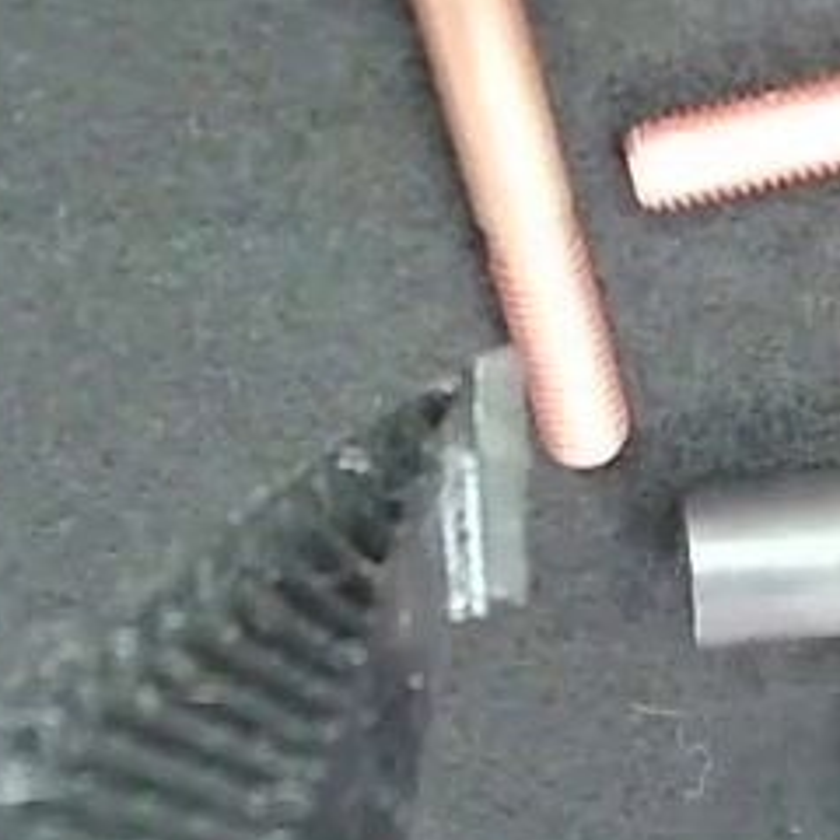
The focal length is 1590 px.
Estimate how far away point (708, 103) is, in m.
0.14
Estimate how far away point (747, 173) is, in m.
0.14
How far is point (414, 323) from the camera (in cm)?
15.1
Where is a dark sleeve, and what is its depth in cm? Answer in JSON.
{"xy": [782, 558], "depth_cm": 15.3}
